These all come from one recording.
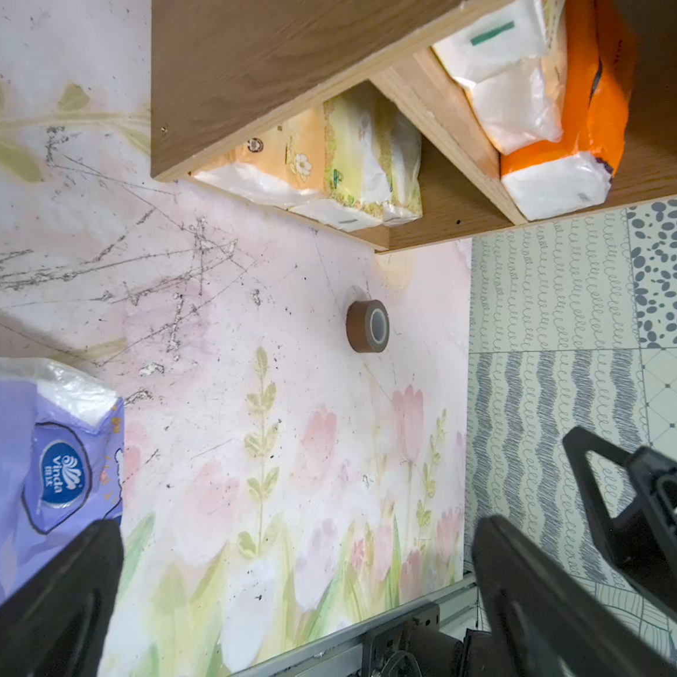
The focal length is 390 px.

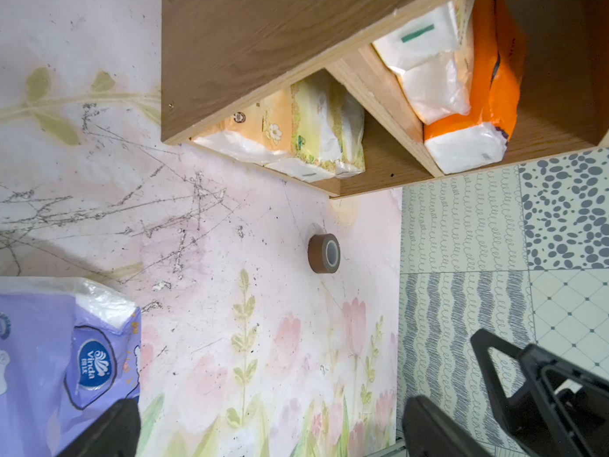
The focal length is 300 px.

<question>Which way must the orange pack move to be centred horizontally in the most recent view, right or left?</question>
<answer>left</answer>
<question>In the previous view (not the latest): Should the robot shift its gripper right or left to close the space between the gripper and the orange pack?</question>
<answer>right</answer>
